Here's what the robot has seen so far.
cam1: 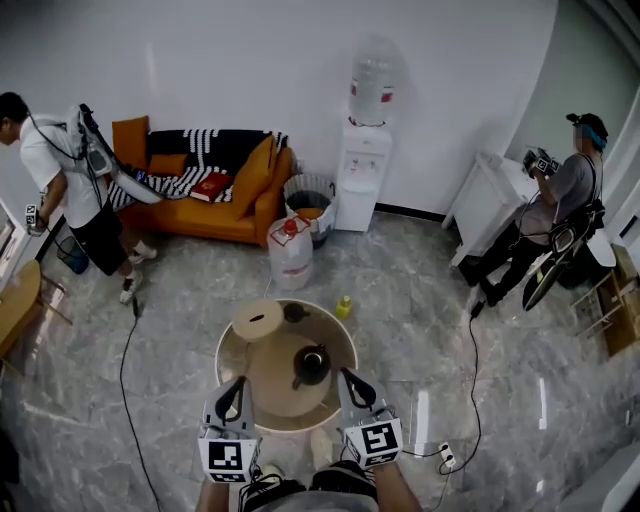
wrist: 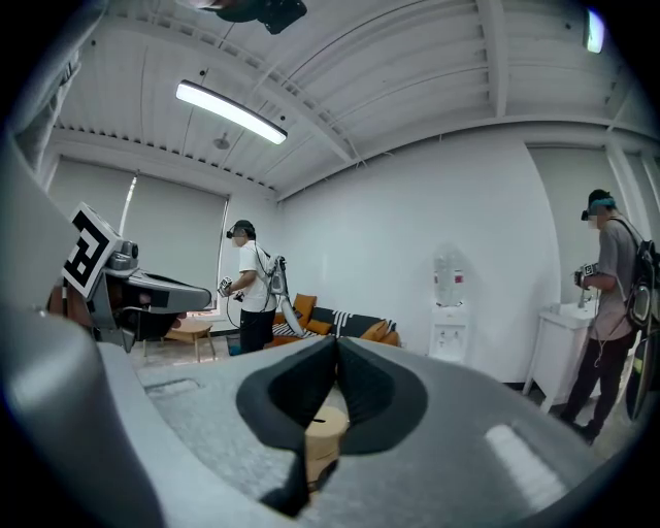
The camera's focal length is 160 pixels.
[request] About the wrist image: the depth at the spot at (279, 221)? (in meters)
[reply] 3.32
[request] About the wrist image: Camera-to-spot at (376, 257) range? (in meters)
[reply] 1.80
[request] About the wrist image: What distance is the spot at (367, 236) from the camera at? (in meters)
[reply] 1.92
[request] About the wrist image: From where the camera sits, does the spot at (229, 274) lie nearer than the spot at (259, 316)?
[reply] no
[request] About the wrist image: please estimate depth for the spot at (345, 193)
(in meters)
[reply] 2.23
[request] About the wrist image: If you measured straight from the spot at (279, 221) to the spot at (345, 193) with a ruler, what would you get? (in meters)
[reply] 1.77
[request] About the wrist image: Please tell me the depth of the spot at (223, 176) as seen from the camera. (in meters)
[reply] 2.26
